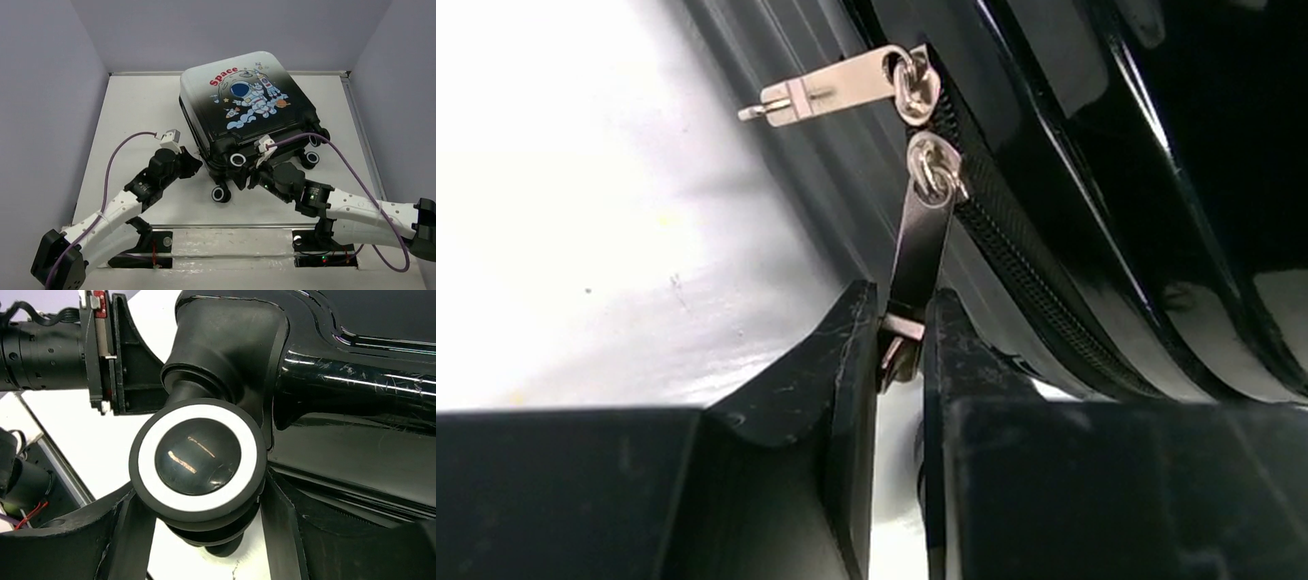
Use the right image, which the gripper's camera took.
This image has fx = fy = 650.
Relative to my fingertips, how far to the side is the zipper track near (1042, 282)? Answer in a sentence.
To be in line with the zipper track near (1042, 282), the fingertips should slide 3.8 centimetres to the right.
